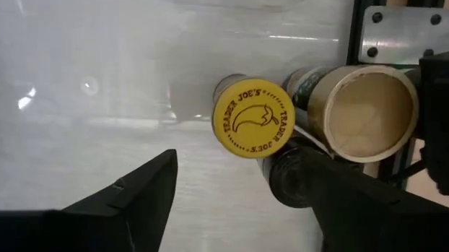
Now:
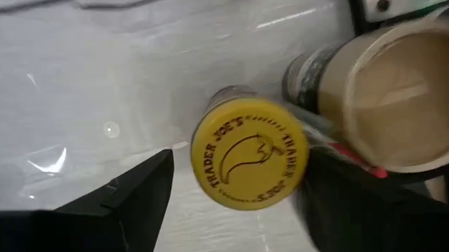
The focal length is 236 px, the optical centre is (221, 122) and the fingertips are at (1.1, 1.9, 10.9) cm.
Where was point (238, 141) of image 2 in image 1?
[253, 105]
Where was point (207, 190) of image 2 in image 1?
[219, 134]
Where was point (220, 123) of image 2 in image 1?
[243, 87]
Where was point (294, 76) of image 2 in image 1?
[295, 80]
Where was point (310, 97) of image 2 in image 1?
[303, 97]
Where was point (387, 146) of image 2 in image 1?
[343, 139]
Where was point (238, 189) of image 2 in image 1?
[240, 138]
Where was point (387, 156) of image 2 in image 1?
[342, 146]
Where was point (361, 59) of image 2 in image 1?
[345, 78]
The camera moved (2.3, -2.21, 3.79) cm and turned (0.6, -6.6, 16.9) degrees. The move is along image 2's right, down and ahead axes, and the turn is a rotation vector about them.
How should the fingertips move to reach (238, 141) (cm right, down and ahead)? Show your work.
Same point in image 1: (253, 105)
Lens distortion: small
Corrected for the turn = (253, 105) rotated by (-0.6, 6.6, -16.9) degrees = (275, 94)
Parallax in y = 94 - 141 = -47 px
Pixels from centre = 94 - 122 = -28 px
Depth = (focal length * move down - pixels from centre * move ahead) / parallax = (236 * (-2.21) - (-28) * 3.79) / (-47) = (-521.56 - (-106.12)) / (-47) = -415.44 / (-47) = 8.8 cm
Right of the camera = (x - centre x) * depth / focal length = (238 - 221) * 8.8 / 236 = 0.6 cm
Down from the camera = (y - centre y) * depth / focal length = (141 - 122) * 8.8 / 236 = 0.7 cm
Offset = (right, down, depth) - fingertips = (0.6, 0.7, 8.8) - (1.1, 1.9, 10.9) = (-0.5, -1.2, -2.1) cm
If I closed now, would that point be between the fingertips? maybe
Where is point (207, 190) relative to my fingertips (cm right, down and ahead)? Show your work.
Same point in image 1: (219, 134)
Lens distortion: small
Corrected for the turn = (219, 134) rotated by (-0.6, 6.6, -16.9) degrees = (250, 133)
Parallax in y = 133 - 190 = -57 px
Pixels from centre = 133 - 122 = 11 px
Depth = (focal length * move down - pixels from centre * move ahead) / parallax = (236 * (-2.21) - 11 * 3.79) / (-57) = (-521.56 - 41.69) / (-57) = -563.25 / (-57) = 9.9 cm
Right of the camera = (x - centre x) * depth / focal length = (207 - 221) * 9.9 / 236 = -0.6 cm
Down from the camera = (y - centre y) * depth / focal length = (190 - 122) * 9.9 / 236 = 2.9 cm
Offset = (right, down, depth) - fingertips = (-0.6, 2.9, 9.9) - (1.1, 1.9, 10.9) = (-1.7, 1.0, -1.0) cm
If I closed now, would that point be between the fingertips? yes
